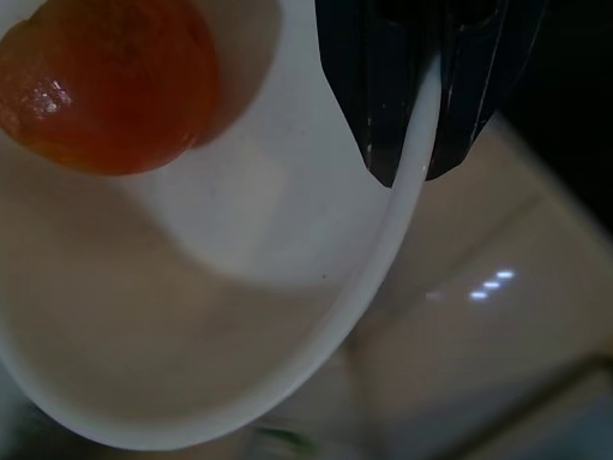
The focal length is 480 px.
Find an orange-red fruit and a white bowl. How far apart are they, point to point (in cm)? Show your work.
Orange-red fruit: at (103, 67), depth ≈ 11.2 cm
White bowl: at (163, 320), depth ≈ 13.6 cm
Gap in the image plane ≈ 6.4 cm
Depth gap = 13.6 - 11.2 = 2.4 cm
Total distance = √(gap in the image plane² + depth gap²) = √(6.4² + 2.4²) = 6.8 cm
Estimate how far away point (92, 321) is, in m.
0.133
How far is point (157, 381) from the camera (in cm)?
11.3
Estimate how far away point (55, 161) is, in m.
0.124
